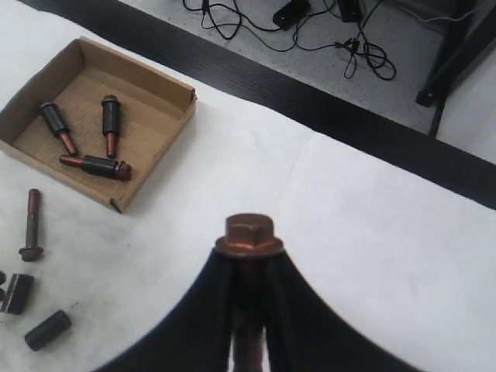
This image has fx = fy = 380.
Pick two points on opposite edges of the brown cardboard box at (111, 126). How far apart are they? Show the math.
Real size ≈ 16.5 cm
Endpoints: (27, 82), (164, 154)
Size in the image = √((164 − 27)² + (154 − 82)²) = 155 px
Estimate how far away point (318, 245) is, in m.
0.40
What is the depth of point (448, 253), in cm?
40.6
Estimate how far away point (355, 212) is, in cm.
41.8
